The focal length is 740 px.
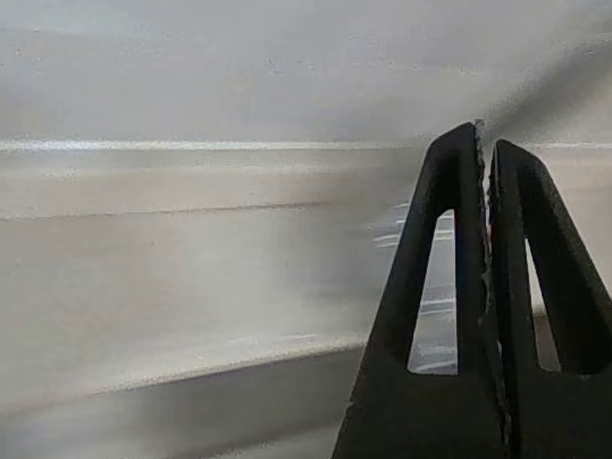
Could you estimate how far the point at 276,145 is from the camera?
1.348ft

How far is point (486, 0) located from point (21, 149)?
8.82 inches

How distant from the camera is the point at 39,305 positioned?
0.361m

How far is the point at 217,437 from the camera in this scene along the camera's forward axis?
0.374 metres

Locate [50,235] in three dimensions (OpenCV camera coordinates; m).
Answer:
(-0.121, 0.002, 0.379)

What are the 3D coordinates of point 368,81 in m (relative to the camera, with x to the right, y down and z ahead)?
(0.033, -0.077, 0.378)

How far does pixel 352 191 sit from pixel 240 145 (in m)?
0.088

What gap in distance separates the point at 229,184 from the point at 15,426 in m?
0.156

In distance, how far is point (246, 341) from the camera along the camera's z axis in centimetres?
40.0

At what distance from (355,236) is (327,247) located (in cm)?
1.8

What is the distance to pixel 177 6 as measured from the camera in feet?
0.965

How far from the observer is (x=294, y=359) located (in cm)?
40.8

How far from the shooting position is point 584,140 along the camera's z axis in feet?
1.731

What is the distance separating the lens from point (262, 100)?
1.211 ft

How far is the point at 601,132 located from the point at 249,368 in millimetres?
312

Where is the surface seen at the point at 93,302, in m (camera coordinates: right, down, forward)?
(-0.099, 0.034, 0.373)

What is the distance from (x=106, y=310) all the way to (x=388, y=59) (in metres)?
0.184

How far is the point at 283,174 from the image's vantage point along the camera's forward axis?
425mm
